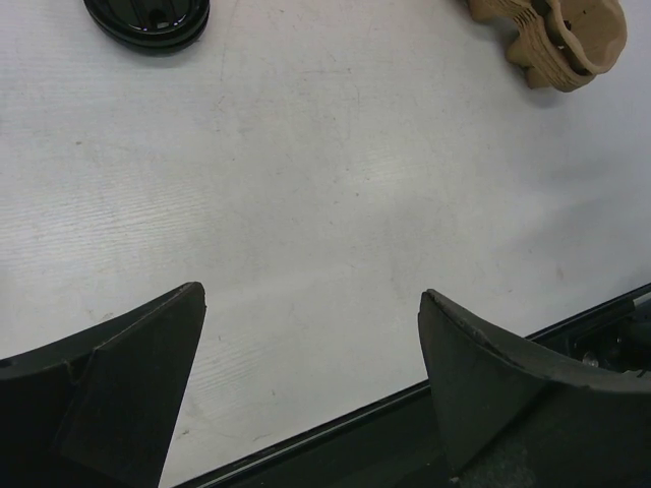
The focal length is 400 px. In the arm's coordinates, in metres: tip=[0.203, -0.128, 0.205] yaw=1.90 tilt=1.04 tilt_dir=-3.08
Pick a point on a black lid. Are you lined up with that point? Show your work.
Black lid: at (155, 25)
Going straight down, the gripper lands at: (222, 290)
Offset right in the image ≈ -0.061 m
Offset up in the image ≈ 0.195 m
Image right, in the arm's axes = (cos(yaw), sin(yaw)) = (cos(1.90), sin(1.90)) = (-0.323, 0.946)
Image up, in the arm's axes = (-sin(yaw), cos(yaw)) = (-0.946, -0.323)
Move = offset right × image right + offset up × image up = -0.061 × (-0.323, 0.946) + 0.195 × (-0.946, -0.323) = (-0.165, -0.121) m
New position = tip + move = (0.203, -0.128) + (-0.165, -0.121) = (0.038, -0.249) m
Length of the move = √((-0.165)² + (-0.121)²) = 0.205 m
Lined up (within 0.02 m)? 0.205 ≥ 0.02, so no
